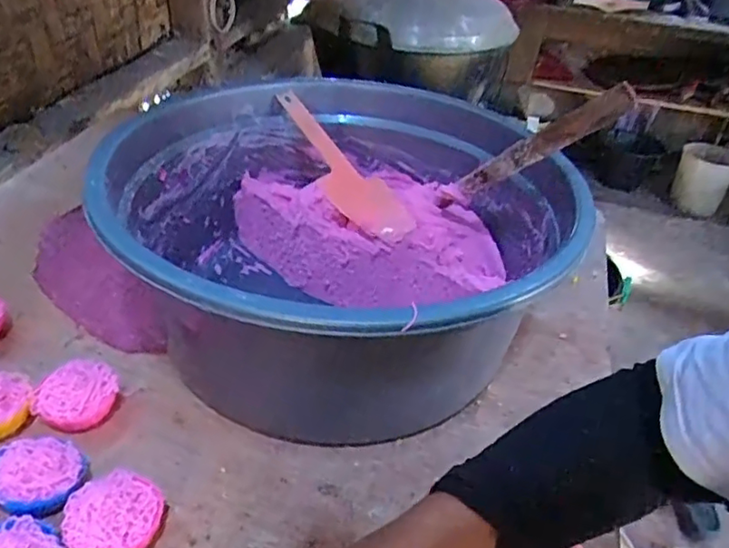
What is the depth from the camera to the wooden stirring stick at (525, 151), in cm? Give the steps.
Edge pixels: (437, 204), (635, 91)
Physical size across the line of sight ≈ 20.2 cm
Size in pixels = √((635 − 437)² + (204 − 91)²) = 228 px
Focal length ≈ 610 px
Distance = focal length × physical size / size in pixels = 610 × 20.2 / 228 = 54.0 cm
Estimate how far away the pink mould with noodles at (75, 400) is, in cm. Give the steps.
Edge pixels: (35, 392), (118, 392)
Physical size across the line of sight ≈ 6.8 cm
Size in pixels = 118 − 35 = 83 px
Distance = focal length × physical size / size in pixels = 610 × 6.8 / 83 = 50.0 cm
